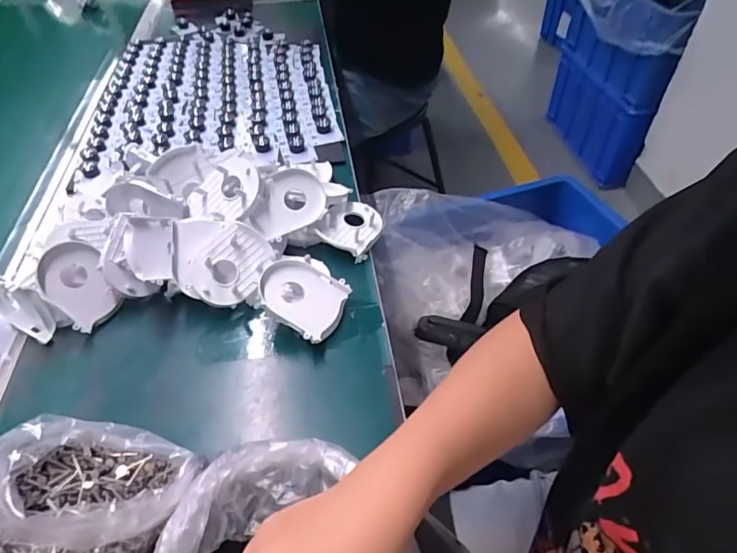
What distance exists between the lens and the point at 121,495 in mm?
309

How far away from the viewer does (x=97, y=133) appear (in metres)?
0.664

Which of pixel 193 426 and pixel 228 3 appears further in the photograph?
pixel 228 3

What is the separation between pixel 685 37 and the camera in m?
1.192

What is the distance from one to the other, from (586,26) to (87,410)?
1.545 m

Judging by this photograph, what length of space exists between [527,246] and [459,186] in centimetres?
89.7

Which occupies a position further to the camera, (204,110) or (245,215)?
(204,110)

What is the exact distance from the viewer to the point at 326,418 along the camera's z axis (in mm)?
406

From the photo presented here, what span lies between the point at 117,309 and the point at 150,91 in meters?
0.438

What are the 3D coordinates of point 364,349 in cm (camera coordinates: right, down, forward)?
(-0.5, 6.6, 44.9)

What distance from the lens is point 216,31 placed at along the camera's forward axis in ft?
2.984

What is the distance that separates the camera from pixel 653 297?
0.274m

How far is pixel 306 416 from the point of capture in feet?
1.334

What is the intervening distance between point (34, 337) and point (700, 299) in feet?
1.720

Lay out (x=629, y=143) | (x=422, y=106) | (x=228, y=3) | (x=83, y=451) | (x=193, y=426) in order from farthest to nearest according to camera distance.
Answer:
(x=629, y=143)
(x=422, y=106)
(x=228, y=3)
(x=193, y=426)
(x=83, y=451)

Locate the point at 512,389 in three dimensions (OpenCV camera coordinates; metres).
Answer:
(0.096, 0.076, 0.338)

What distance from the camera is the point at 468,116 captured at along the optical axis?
1427mm

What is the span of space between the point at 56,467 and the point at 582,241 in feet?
2.538

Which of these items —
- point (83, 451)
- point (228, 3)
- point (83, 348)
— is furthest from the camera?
point (228, 3)

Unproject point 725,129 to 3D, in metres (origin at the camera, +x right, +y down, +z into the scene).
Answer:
(0.958, -0.396, 1.392)

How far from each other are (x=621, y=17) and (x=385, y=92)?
712 mm

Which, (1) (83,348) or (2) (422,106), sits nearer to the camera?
(1) (83,348)

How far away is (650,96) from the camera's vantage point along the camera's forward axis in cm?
129.8
